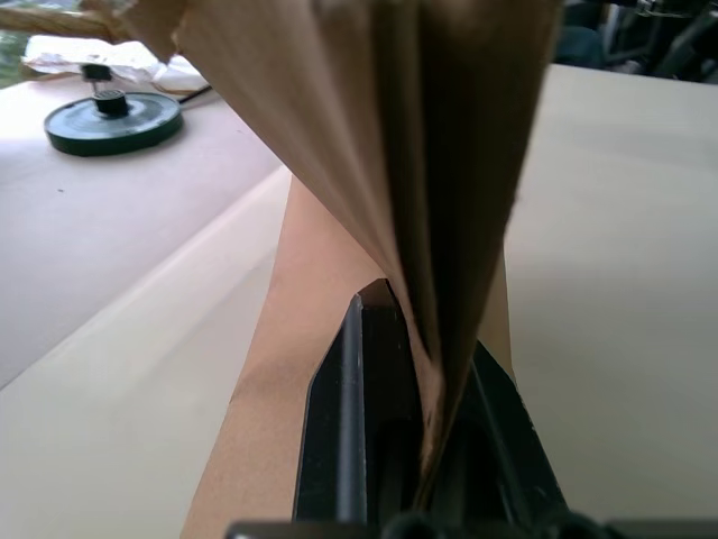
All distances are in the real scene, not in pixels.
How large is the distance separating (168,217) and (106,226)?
0.127 ft

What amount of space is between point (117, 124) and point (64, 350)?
23.2 centimetres

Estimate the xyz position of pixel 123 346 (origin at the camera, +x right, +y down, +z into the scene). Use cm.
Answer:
(-11.3, 3.3, 21.4)

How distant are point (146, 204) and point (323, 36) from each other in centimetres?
27.4

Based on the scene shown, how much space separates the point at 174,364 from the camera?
20.6 centimetres

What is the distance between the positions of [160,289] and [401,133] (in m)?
0.207

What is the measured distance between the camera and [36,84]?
1.539 ft

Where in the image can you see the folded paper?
(427,202)

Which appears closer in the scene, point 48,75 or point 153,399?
point 153,399

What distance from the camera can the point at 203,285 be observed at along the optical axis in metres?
0.246

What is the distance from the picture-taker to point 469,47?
0.066 metres

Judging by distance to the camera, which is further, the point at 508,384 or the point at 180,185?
the point at 180,185

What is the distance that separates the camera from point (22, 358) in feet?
0.693

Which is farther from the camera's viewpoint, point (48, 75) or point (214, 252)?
point (48, 75)

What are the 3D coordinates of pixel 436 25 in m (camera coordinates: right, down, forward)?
(0.012, -0.037, 0.065)

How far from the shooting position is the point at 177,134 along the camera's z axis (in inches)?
15.39

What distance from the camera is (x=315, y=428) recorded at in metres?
0.062

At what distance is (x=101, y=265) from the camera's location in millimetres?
257
